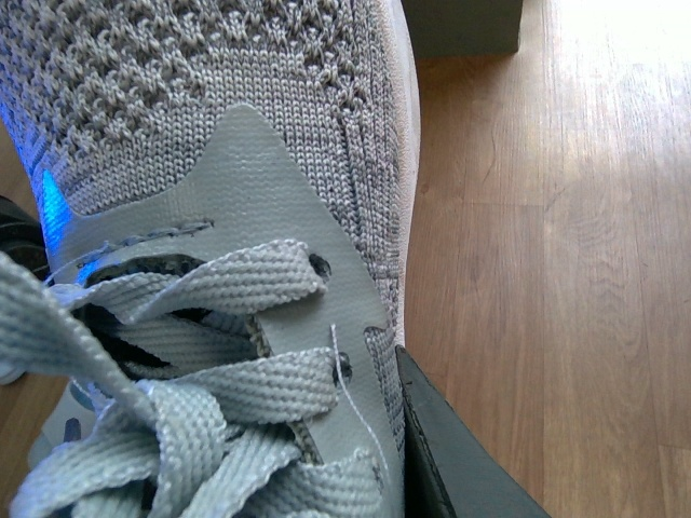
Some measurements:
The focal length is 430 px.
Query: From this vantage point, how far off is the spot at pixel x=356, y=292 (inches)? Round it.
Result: Its depth is about 3 in.
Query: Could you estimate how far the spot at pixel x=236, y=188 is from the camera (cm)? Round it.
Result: Looks like 7 cm.
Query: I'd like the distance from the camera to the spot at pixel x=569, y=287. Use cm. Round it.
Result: The depth is 49 cm.
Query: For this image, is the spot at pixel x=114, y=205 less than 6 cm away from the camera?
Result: no
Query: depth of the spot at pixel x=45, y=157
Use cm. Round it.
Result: The camera is 8 cm from the spot at pixel x=45, y=157.
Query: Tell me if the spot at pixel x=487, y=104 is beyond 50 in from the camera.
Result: no
